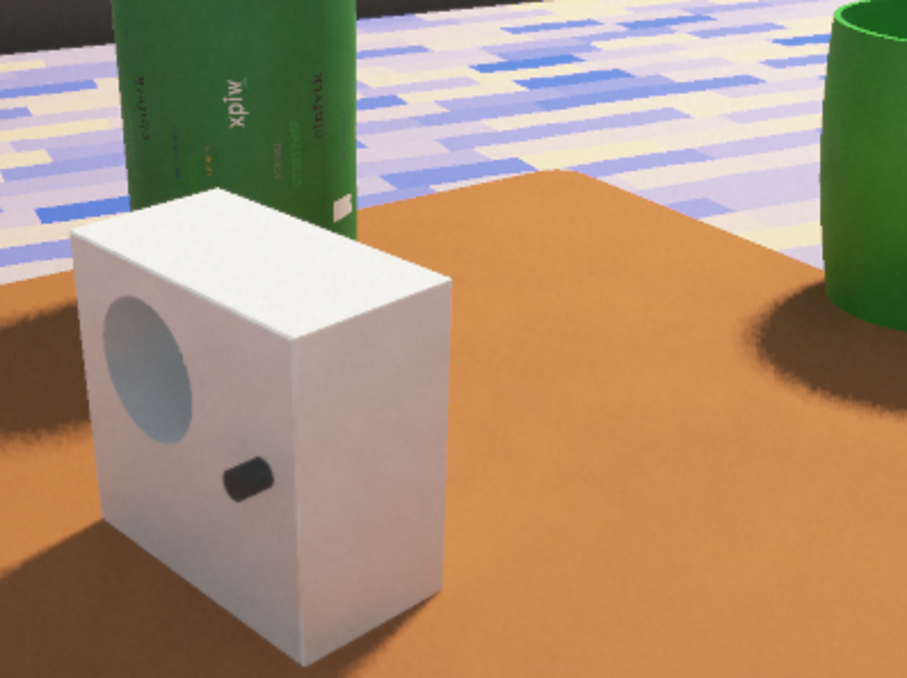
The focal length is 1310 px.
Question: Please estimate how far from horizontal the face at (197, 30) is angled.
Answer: ~90°

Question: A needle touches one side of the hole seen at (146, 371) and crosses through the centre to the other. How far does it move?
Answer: ~30 millimetres

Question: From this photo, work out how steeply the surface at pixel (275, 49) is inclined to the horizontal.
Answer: ~90°

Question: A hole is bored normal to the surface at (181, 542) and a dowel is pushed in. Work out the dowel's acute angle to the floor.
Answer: ~0°

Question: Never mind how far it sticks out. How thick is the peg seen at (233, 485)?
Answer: ~6 millimetres

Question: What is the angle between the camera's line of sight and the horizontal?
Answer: ~25°

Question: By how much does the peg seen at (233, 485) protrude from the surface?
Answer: ~7 millimetres

